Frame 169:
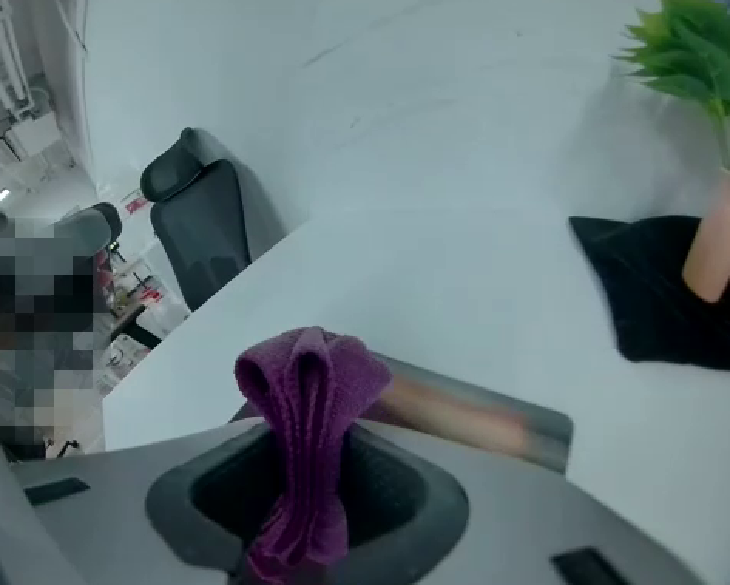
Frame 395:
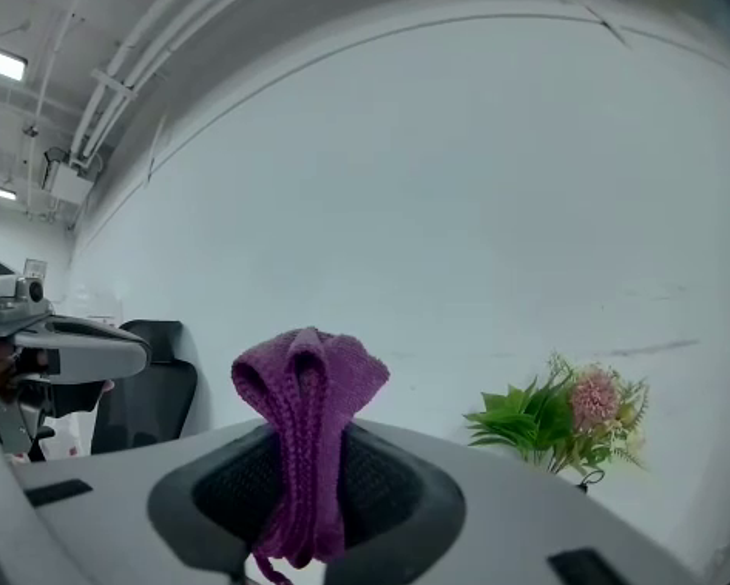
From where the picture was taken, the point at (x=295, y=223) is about 605 millimeters away.
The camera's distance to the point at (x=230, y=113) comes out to 847 millimeters.
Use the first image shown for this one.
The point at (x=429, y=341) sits 207 millimeters from the camera.
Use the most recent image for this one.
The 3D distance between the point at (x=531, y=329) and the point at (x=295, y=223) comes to 597 millimeters.
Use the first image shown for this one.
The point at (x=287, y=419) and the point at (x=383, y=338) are 152 millimeters apart.
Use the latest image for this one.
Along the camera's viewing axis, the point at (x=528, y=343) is 401 millimeters out.
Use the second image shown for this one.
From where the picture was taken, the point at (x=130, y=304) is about 900 millimeters away.
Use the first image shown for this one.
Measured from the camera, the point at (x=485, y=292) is 237 millimeters away.
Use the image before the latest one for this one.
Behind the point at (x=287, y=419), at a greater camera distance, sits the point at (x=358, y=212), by 424 millimeters.
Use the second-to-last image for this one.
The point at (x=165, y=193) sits 617 millimeters from the camera.
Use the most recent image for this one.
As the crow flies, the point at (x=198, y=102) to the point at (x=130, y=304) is 1380 millimeters.
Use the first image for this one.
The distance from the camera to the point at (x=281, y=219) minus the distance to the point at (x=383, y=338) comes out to 414 millimeters.
